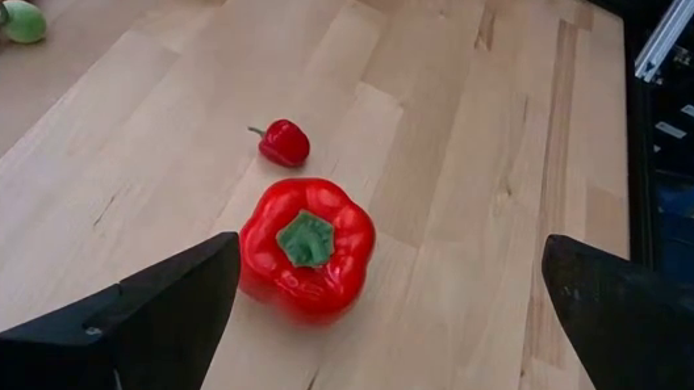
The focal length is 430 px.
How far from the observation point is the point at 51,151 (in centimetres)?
27.8

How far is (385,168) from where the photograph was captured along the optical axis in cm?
34.3

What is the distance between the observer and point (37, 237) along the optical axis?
25.3cm

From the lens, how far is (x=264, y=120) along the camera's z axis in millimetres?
333

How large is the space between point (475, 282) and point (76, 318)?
292 mm

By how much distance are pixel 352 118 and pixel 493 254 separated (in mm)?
157

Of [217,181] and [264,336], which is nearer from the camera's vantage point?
[264,336]

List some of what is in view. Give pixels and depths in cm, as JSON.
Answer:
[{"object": "glossy red bell pepper", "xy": [308, 240], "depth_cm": 21.5}]

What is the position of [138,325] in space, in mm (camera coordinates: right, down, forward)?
(-35, 22, 72)

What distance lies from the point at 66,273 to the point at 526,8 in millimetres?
529

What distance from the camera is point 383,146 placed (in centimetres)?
35.2

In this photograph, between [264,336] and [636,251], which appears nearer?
[264,336]

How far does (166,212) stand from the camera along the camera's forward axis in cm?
28.0

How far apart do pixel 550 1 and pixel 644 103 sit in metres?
0.17

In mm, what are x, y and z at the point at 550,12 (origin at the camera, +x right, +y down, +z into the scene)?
(246, -222, 509)

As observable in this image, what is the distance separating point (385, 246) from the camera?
312 millimetres

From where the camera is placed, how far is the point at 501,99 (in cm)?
41.7

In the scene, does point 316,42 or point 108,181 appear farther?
point 316,42
